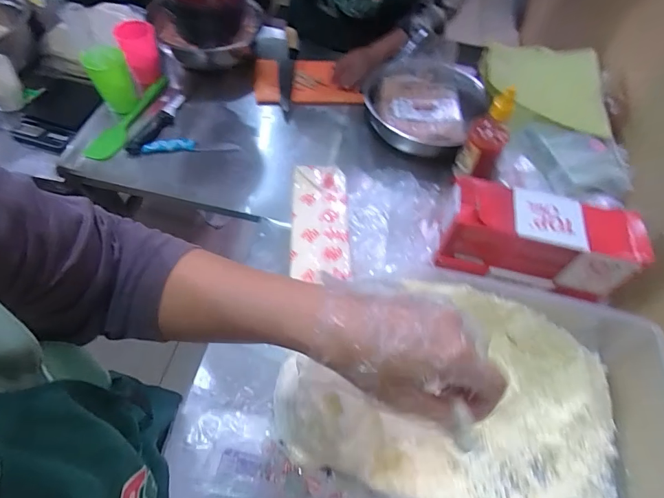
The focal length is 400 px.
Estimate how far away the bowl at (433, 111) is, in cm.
85.4
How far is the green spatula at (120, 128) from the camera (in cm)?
83.2
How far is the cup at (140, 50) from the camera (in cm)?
84.3
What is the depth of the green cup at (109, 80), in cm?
78.8
